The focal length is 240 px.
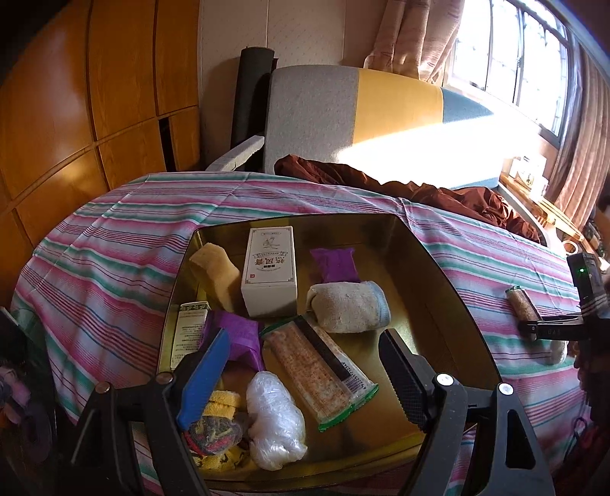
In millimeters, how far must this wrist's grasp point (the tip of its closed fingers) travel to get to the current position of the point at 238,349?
80

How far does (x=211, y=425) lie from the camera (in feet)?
0.384

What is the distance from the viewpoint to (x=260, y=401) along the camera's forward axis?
0.458 feet

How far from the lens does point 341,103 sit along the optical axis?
2.542ft

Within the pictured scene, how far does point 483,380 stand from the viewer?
14.7 centimetres

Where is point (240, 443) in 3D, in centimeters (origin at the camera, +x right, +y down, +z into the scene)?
(-4.5, 12.6, 12.8)

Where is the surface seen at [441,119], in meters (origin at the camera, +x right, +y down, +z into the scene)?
(0.582, -0.625, 0.715)

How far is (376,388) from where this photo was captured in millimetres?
165

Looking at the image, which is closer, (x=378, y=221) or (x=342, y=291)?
(x=342, y=291)

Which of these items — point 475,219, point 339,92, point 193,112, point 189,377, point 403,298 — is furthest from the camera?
point 193,112

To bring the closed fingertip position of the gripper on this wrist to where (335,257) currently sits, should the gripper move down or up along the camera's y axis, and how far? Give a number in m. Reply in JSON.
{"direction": "up", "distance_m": 0.046}

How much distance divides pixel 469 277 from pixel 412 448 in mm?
265

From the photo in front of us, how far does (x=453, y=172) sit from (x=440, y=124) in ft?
0.725

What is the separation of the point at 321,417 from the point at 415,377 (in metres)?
0.108

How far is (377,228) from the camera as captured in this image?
1.035ft

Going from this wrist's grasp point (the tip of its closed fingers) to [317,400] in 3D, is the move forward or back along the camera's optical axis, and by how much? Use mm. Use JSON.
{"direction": "forward", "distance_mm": 28}

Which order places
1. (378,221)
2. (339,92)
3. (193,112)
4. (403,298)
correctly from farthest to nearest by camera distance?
1. (193,112)
2. (339,92)
3. (378,221)
4. (403,298)

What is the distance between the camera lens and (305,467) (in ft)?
0.445

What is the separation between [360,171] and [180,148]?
940mm

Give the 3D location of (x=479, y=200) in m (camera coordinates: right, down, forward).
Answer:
(0.529, -0.202, 0.539)

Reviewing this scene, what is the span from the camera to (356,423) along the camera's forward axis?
0.164m

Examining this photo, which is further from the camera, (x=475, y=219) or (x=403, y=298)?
(x=475, y=219)

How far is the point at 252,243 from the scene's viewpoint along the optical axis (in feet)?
0.830

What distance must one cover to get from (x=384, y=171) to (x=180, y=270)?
36.19 inches

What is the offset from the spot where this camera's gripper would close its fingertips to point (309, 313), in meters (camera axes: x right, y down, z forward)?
(0.006, 0.010, 0.092)

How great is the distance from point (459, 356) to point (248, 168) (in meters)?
1.042

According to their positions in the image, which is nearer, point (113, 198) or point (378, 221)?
point (378, 221)
